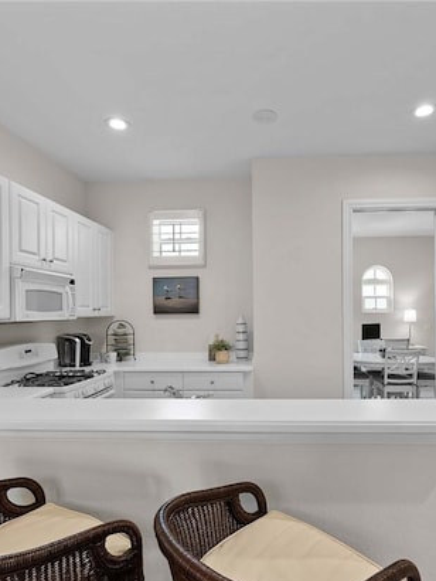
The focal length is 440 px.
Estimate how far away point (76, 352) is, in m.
3.744
